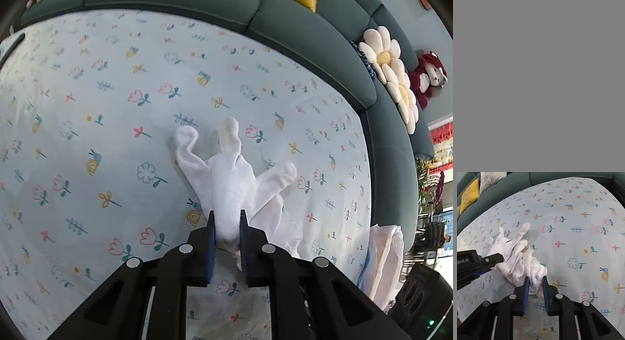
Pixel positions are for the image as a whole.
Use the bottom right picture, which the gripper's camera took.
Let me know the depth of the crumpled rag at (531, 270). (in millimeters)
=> 124 millimeters
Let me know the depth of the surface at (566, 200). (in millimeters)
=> 164 millimeters
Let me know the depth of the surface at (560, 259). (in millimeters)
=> 130 millimeters
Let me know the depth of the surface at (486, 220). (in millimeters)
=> 258 millimeters
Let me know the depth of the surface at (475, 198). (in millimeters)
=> 677 millimeters
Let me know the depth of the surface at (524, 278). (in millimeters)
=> 122 millimeters
